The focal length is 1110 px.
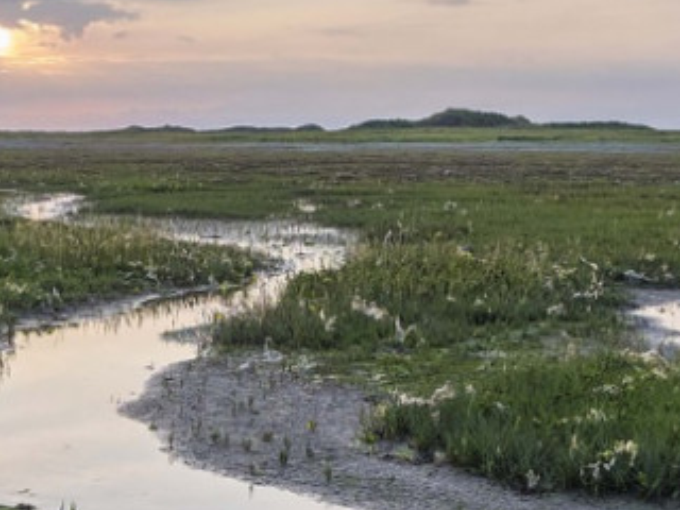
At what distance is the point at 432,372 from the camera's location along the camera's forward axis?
15338mm

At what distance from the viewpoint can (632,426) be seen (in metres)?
11.6

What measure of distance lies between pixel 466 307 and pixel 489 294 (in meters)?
1.26

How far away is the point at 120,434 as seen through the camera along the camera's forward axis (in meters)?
12.6

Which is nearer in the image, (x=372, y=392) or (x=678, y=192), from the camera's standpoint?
(x=372, y=392)

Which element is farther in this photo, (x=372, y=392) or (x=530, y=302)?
(x=530, y=302)

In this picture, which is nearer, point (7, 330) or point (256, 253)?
point (7, 330)

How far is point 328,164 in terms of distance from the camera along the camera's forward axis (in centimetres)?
7493

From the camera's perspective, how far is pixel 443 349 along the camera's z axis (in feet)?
55.8

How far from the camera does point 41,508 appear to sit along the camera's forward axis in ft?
32.2

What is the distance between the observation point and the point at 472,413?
1233 cm

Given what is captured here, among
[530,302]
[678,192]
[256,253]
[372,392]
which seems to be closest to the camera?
[372,392]

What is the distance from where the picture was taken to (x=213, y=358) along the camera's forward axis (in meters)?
16.6

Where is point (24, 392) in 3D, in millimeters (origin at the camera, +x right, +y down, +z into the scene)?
(-4255, 1847, 14536)

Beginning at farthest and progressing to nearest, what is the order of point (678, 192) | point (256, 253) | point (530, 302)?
1. point (678, 192)
2. point (256, 253)
3. point (530, 302)

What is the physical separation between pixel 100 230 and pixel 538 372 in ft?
57.2

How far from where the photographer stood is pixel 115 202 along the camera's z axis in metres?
43.7

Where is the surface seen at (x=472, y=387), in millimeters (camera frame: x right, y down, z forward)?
(1541, 1580, 13384)

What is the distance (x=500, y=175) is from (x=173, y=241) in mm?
35435

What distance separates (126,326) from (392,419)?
836cm

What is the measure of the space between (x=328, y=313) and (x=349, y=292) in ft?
7.04

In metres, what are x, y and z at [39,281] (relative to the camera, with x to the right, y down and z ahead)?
(-6.08, 0.53, 21.93)

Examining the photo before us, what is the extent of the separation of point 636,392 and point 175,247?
16.1 meters
